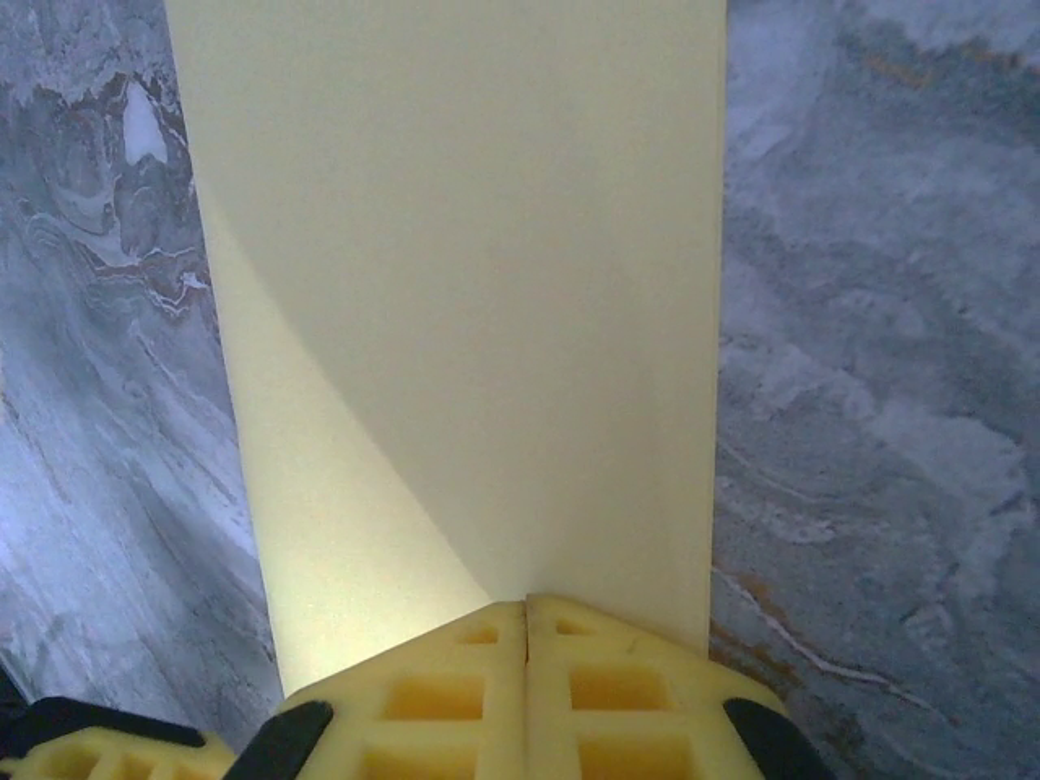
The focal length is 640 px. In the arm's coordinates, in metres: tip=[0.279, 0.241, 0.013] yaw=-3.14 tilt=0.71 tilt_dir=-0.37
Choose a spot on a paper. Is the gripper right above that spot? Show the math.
Paper: at (472, 293)
Where the gripper would land: (536, 625)
Error right in the image ≈ -0.009 m
Error up in the image ≈ 0.049 m
Image right, in the arm's axes = (cos(yaw), sin(yaw)) = (cos(-3.14), sin(-3.14)) = (-1.000, -0.002)
Image up, in the arm's axes = (-sin(yaw), cos(yaw)) = (0.002, -1.000)
Move = error right × image right + error up × image up = -0.009 × (-1.000, -0.002) + 0.049 × (0.002, -1.000) = (0.009, -0.049) m
Goal = tip + move = (0.279, 0.241) + (0.009, -0.049) = (0.288, 0.192) m
Length of the move = √(0.009² + (-0.049)²) = 0.050 m
Lined up (within 0.02 m)? 0.050 ≥ 0.02, so no
